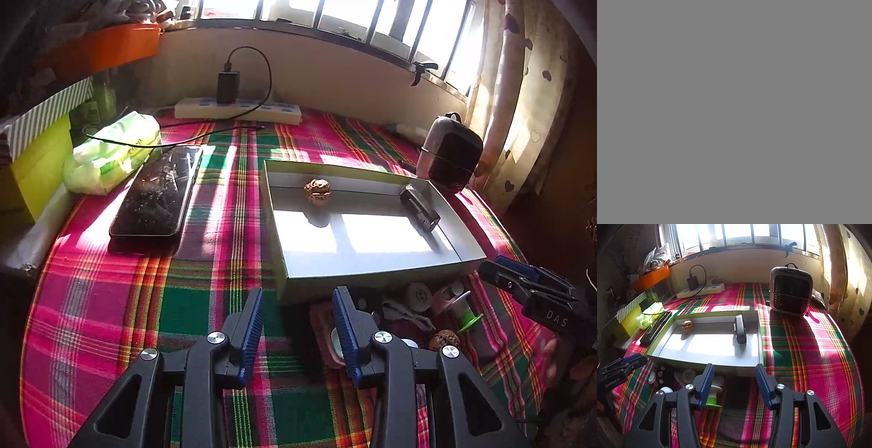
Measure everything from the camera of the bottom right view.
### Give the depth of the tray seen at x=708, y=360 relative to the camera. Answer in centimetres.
20.0 cm

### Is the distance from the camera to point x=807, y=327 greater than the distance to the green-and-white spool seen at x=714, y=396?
Yes

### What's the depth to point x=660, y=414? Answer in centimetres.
4.2 cm

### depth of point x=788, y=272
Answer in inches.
7.6 in

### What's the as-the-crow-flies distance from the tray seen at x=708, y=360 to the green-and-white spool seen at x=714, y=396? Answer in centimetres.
8.1 cm

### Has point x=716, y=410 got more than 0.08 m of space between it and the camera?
Yes

